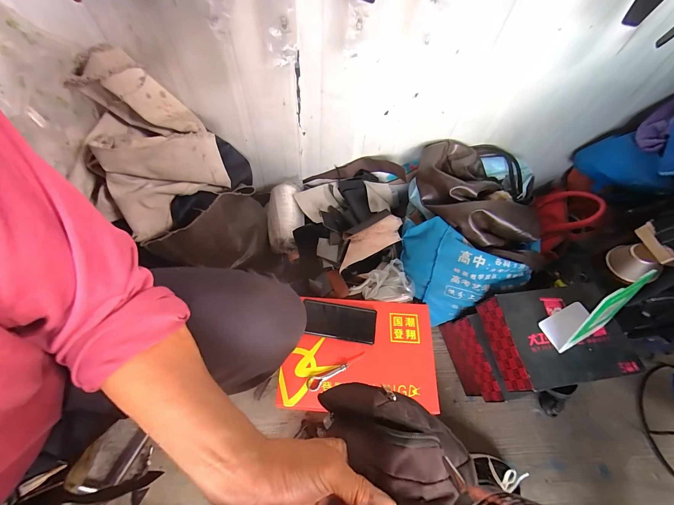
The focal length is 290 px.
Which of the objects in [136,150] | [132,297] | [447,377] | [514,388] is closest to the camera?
[132,297]

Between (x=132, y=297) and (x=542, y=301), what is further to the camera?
(x=542, y=301)

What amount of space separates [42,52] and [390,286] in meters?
0.72

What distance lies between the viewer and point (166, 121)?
0.51 m

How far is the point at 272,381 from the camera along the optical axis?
0.65m

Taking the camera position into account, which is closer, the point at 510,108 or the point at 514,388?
the point at 514,388

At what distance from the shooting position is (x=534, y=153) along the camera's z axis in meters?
0.66

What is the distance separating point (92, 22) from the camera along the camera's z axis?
0.41m

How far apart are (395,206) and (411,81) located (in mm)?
330

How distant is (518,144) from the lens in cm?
64.1

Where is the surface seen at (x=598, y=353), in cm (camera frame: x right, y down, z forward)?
(44.5, 17.1, 48.6)

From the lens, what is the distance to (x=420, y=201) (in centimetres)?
63.1

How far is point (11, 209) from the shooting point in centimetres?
15.9

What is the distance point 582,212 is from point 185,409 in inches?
33.55

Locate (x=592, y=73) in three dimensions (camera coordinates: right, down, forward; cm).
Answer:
(44.9, -31.6, 50.2)

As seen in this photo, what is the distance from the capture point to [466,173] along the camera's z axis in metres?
0.59

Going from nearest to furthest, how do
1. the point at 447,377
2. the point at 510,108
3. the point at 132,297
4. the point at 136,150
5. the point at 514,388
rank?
1. the point at 132,297
2. the point at 136,150
3. the point at 514,388
4. the point at 510,108
5. the point at 447,377

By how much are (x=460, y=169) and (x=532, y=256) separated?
0.22m

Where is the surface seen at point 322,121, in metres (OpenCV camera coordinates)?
(-0.029, -0.269, 0.586)

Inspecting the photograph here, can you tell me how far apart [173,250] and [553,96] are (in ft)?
2.46

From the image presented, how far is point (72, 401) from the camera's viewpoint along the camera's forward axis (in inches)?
11.49

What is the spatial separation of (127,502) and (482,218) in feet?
2.80

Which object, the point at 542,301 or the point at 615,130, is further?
the point at 615,130
